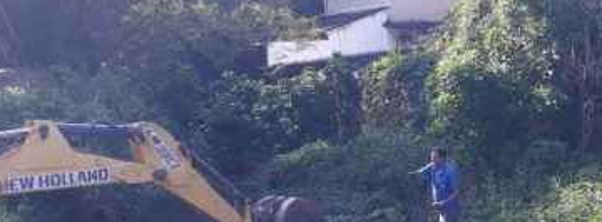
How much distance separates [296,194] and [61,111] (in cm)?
390

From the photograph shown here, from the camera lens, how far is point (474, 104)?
15.9m

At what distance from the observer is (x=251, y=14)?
24.3 metres

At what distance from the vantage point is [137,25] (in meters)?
22.1

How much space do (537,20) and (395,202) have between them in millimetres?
2872

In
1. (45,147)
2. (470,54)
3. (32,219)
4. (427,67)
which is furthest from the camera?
(427,67)

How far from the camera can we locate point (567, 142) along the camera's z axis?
1590 cm

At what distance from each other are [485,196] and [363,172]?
242 centimetres

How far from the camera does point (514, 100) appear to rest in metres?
15.9

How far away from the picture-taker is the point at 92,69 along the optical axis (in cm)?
2174

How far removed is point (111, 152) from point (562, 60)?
18.7ft

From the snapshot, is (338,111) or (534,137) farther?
(338,111)

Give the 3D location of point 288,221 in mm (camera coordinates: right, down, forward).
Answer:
(-115, 1015, 11806)

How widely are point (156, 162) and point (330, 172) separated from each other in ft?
23.4

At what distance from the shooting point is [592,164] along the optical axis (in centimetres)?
1498

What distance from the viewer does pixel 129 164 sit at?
11038 mm

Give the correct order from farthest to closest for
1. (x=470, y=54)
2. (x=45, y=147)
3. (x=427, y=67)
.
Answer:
(x=427, y=67) → (x=470, y=54) → (x=45, y=147)

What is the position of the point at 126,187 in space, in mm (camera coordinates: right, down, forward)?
(-2096, 923, 15426)

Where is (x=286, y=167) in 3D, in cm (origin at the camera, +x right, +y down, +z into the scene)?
(-21, 84, 1900)

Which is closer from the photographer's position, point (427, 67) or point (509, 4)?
point (509, 4)

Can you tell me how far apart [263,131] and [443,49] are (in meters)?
3.33

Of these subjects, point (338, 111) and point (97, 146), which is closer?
point (97, 146)

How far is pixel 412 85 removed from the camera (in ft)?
64.9
